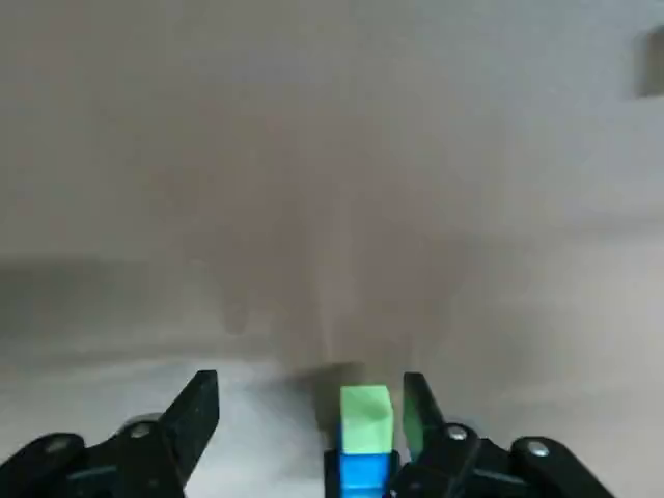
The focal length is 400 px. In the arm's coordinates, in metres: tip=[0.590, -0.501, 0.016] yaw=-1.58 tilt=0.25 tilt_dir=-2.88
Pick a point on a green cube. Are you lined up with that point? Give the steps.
Green cube: at (367, 414)
Going straight down, the gripper lands at: (312, 361)
Error right in the image ≈ 0.020 m
Error up in the image ≈ -0.003 m
Image right, in the arm's axes = (cos(yaw), sin(yaw)) = (cos(-1.58), sin(-1.58)) = (-0.009, -1.000)
Image up, in the arm's axes = (-sin(yaw), cos(yaw)) = (1.000, -0.009)
Move = error right * image right + error up * image up = 0.020 * (-0.009, -1.000) + (-0.003) * (1.000, -0.009) = (-0.003, -0.020) m
Target = tip + move = (0.590, -0.501) + (-0.003, -0.020) = (0.587, -0.521) m
Length of the move = sqrt((-0.003)^2 + (-0.020)^2) = 0.02022 m
Lined up (within 0.02 m)? 0.02022 >= 0.02, so no
